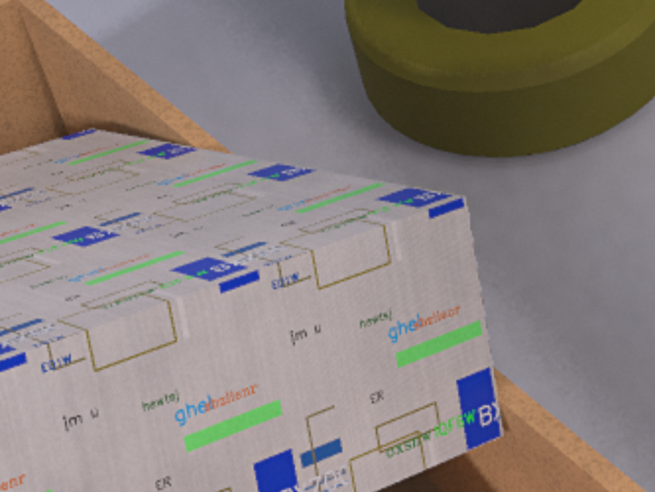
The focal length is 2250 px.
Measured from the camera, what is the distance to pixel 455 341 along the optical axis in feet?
1.705

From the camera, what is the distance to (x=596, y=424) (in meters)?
0.614

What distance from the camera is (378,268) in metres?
0.505

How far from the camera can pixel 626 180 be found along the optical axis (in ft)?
2.228

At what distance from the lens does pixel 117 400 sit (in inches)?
18.54

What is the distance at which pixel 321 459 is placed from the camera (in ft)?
1.649

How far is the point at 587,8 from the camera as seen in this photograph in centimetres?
68.5
